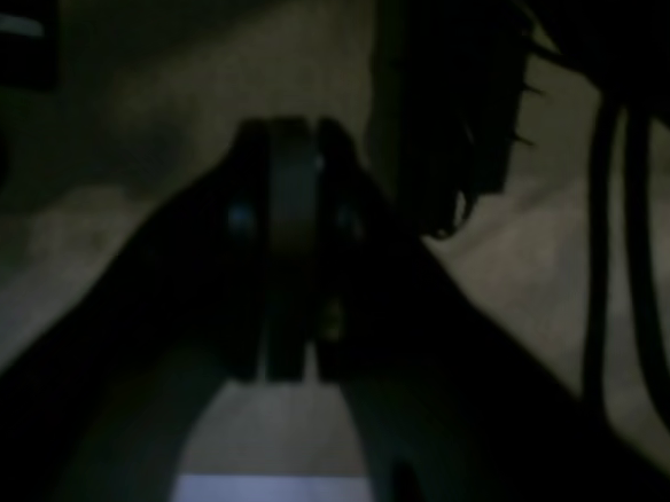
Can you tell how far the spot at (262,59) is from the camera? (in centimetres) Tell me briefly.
Close to 61.1 cm.

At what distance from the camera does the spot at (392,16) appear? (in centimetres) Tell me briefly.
The depth is 59.1 cm.

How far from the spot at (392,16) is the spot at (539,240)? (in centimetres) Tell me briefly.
That's roughly 34.1 cm.

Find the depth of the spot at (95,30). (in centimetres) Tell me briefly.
Close to 59.2 cm.

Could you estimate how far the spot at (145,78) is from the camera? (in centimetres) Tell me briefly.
62.1 cm or so.

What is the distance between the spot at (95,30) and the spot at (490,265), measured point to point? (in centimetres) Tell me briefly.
That's roughly 53.4 cm.

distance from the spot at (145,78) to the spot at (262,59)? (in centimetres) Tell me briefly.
Somewhere around 12.5 cm.

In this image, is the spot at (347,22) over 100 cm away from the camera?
No.

